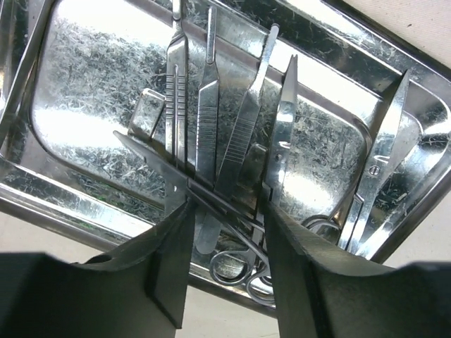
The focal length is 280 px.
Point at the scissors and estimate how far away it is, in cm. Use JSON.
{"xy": [373, 176], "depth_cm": 14.3}
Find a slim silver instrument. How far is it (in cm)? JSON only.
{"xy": [249, 109], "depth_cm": 13.2}
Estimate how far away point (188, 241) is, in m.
0.11
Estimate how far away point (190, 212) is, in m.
0.12
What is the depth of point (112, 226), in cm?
15.9
